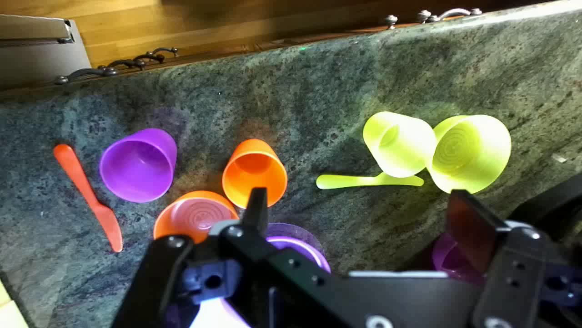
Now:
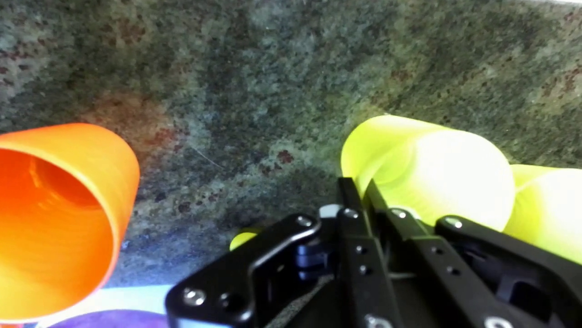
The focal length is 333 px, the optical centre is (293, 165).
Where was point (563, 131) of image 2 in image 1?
[480, 92]
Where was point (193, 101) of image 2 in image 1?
[290, 120]
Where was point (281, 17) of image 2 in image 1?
[322, 76]
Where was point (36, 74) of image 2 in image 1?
[230, 123]
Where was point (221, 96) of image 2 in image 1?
[301, 115]
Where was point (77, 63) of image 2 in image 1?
[244, 115]
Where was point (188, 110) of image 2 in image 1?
[288, 124]
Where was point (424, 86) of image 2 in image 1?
[395, 89]
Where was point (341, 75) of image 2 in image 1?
[353, 93]
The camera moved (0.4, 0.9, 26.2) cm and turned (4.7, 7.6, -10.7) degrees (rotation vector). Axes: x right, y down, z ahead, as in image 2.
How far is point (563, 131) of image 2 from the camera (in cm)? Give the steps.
In image 1: (480, 92)
Lens distortion: small
Without the rotation = (480, 92) rotated by (-4.7, -7.6, 10.7) degrees = (431, 153)
Parallax in x = 431 - 563 = -132 px
Pixels from centre = 431 - 293 = 138 px
Depth = (focal length * move right - pixels from centre * move ahead) / parallax = (333 * 0.4 - 138 * 26.2) / (-132) = (133.2 - 3615.6) / (-132) = -3482.4 / (-132) = 26.4 cm
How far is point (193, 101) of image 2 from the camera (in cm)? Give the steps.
In image 1: (290, 120)
Lens distortion: small
Without the rotation = (290, 120) rotated by (-4.7, -7.6, 10.7) degrees = (252, 143)
Parallax in x = 252 - 193 = 59 px
Pixels from centre = 252 - 293 = -41 px
Depth = (focal length * move right - pixels from centre * move ahead) / parallax = (333 * 0.4 - (-41) * 26.2) / 59 = (133.2 - (-1074.2)) / 59 = 1207.4 / 59 = 20.5 cm
